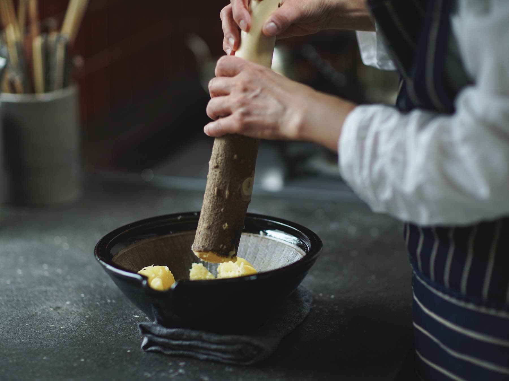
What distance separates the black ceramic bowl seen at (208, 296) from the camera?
97.7 cm
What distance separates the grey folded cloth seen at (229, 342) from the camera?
100.4 cm
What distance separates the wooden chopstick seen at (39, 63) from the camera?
148.2 cm
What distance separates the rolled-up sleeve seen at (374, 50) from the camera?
121.1 cm
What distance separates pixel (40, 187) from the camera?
151.6 cm
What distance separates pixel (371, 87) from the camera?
201.4 cm
